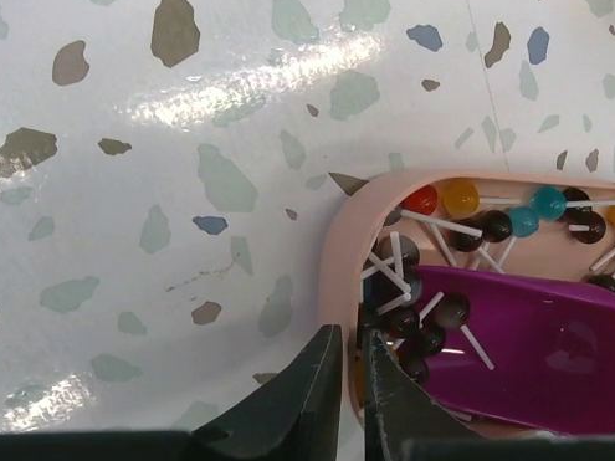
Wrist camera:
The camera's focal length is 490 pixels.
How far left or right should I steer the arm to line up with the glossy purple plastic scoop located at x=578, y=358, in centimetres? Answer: 8.9 cm to the right.
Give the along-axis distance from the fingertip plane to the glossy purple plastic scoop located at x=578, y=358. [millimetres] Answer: Roughly 17 mm.
